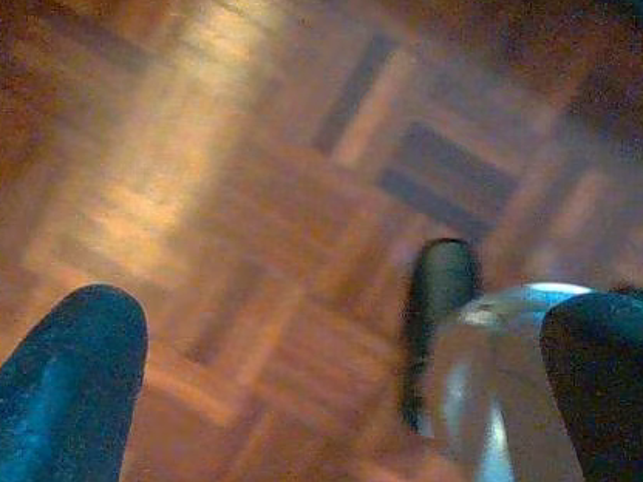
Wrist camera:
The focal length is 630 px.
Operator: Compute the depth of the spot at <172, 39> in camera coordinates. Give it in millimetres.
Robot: 615 millimetres
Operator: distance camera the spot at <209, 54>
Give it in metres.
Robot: 0.616 metres
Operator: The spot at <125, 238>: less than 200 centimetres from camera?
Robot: yep
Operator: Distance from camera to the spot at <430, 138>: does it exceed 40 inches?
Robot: nope
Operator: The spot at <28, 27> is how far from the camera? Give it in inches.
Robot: 24.1 inches
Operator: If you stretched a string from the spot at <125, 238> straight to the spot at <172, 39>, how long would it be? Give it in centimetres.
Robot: 20.1 centimetres
